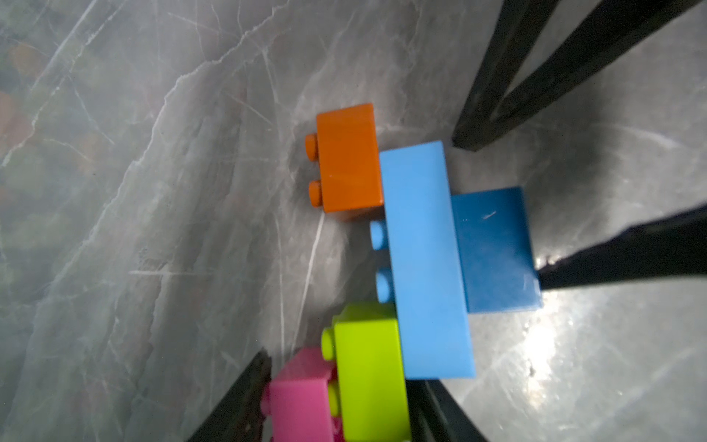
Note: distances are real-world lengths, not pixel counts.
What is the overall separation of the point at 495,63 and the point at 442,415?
0.090 metres

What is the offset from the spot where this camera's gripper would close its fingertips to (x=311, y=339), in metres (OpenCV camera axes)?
(-0.013, -0.003, 0.012)

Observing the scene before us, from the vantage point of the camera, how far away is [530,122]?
0.098m

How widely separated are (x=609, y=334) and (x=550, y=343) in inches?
0.74

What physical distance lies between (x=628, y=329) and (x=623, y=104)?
76mm

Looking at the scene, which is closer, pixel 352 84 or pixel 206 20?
pixel 352 84

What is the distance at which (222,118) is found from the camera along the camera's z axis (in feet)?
0.422

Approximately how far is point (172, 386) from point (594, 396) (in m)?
0.174

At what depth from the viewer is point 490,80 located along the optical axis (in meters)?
0.073

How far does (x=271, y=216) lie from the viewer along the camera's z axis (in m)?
0.117

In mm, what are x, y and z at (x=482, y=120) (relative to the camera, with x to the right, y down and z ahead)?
(49, -33, 87)

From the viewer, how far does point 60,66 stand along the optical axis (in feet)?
0.524

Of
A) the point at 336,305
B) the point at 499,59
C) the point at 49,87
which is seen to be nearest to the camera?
the point at 499,59

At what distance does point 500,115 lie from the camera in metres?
0.085

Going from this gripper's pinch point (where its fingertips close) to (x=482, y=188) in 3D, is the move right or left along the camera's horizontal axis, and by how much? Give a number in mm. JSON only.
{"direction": "right", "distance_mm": 57}

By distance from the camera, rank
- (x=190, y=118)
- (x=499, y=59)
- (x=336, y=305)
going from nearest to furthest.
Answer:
(x=499, y=59), (x=336, y=305), (x=190, y=118)

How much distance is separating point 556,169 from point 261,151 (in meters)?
0.125

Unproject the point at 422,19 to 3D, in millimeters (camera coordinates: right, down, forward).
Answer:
(37, -86, 111)

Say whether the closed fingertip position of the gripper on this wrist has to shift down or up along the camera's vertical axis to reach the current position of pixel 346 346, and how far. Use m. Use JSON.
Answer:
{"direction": "up", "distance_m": 0.017}

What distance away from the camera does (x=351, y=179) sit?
7.9 centimetres

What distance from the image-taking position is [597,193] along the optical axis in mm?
91

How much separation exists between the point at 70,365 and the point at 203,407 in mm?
85

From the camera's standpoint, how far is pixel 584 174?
92 mm

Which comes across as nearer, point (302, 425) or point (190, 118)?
point (302, 425)

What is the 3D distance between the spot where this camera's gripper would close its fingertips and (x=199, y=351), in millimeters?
72

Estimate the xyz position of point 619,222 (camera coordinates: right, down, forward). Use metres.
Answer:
(0.099, 0.000, 0.088)

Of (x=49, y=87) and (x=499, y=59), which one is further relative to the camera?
(x=49, y=87)
